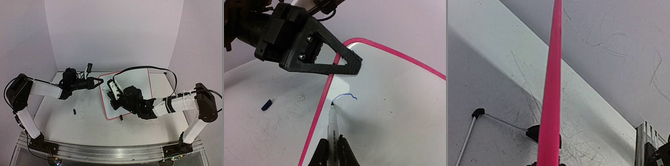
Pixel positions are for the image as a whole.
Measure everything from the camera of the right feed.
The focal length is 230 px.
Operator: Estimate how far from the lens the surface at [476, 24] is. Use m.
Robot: 0.542 m
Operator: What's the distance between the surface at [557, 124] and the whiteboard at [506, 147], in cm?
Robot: 31.6 cm
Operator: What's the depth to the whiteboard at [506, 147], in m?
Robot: 0.369 m
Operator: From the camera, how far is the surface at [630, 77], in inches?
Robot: 27.8 in
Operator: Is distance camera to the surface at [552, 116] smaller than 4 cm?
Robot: No
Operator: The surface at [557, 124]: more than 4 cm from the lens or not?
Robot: Yes
